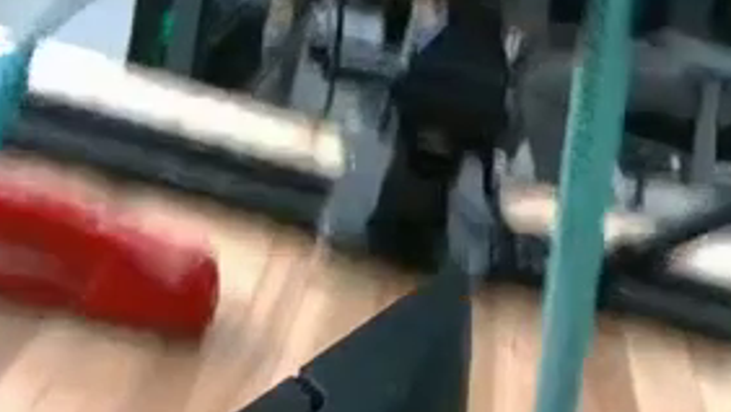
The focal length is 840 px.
Which one's nearer, the spot at pixel (283, 143) or the spot at pixel (232, 353)?
Answer: spot at pixel (232, 353)
Tell me if the spot at pixel (86, 187) is farther away than the spot at pixel (322, 22). Reply YES or NO.
Answer: NO
Estimate how far from the lens the spot at pixel (154, 138) is. Use m. Roughly is fine. Just the number.
Answer: 0.69
Is distance camera to the spot at pixel (247, 32) smaller than 4 meters? Reply YES or NO.
Answer: YES
need distance the spot at pixel (154, 138) to the spot at pixel (322, 22)
Use m. Roughly is fine. Just the number.
Answer: 2.01
please estimate depth for the spot at pixel (276, 206)
Use m. Roughly is fine. Just the number.
Answer: 0.65
